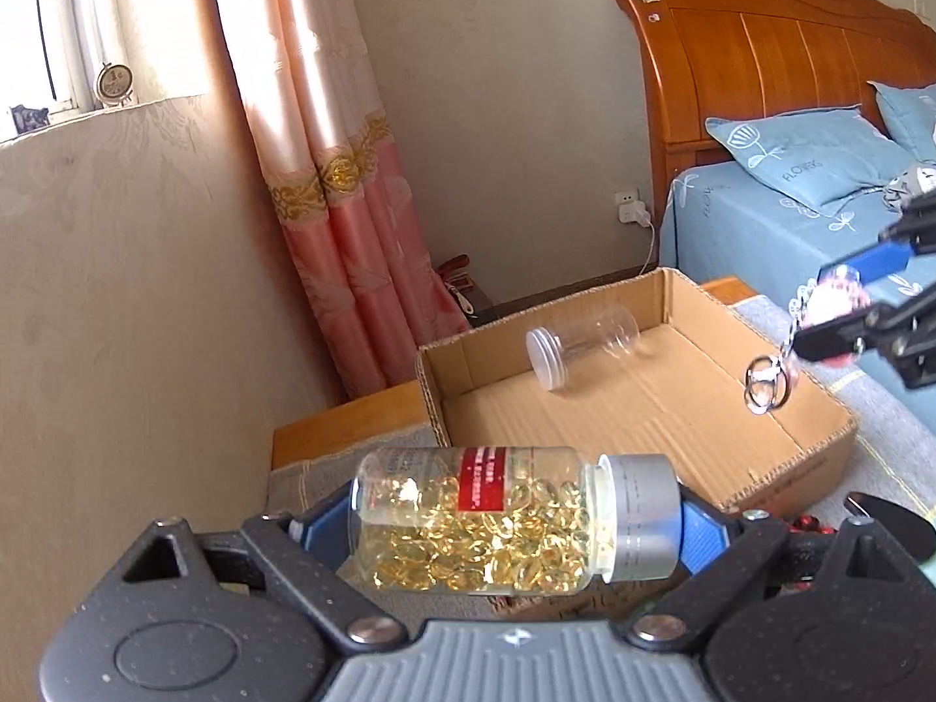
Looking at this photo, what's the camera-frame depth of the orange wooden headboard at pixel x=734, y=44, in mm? 1071 mm
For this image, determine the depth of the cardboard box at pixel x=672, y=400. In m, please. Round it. 0.39 m
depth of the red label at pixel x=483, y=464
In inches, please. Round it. 5 in
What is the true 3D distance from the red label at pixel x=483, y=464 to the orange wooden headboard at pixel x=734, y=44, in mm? 1497 mm
